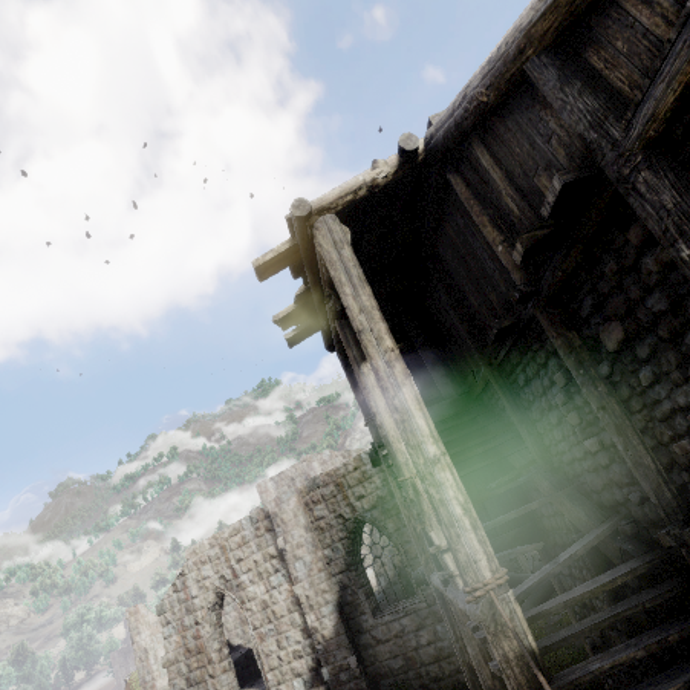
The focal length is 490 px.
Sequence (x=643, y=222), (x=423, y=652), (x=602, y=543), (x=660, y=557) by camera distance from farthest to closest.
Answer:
(x=423, y=652), (x=602, y=543), (x=660, y=557), (x=643, y=222)

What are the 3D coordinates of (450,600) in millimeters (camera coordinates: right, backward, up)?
(1516, -6982, -3683)

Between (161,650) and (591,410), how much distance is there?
27.5m

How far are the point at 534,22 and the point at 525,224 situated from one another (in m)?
2.16

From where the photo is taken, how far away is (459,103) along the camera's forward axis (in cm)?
595

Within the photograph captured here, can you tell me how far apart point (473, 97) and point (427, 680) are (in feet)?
51.8

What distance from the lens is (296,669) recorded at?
16.6 metres

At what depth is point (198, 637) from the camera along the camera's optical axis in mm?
18555

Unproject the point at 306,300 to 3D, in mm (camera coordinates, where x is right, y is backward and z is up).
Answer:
(-741, -9428, 844)

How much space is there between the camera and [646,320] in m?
4.48

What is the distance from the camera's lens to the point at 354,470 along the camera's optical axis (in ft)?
55.8

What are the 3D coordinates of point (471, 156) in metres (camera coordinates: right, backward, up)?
(1.66, -6.51, 2.46)

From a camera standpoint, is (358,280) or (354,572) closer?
(358,280)

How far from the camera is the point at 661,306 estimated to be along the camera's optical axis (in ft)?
13.9

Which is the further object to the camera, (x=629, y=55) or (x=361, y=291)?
(x=361, y=291)

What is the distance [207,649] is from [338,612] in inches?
244

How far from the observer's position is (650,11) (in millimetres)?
3381

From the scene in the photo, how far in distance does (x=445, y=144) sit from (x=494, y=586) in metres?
5.48

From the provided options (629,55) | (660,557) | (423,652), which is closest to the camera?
(629,55)

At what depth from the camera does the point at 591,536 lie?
6.09 m

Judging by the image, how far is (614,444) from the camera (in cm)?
571

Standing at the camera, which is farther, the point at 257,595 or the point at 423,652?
the point at 257,595

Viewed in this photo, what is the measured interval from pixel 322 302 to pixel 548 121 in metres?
5.25
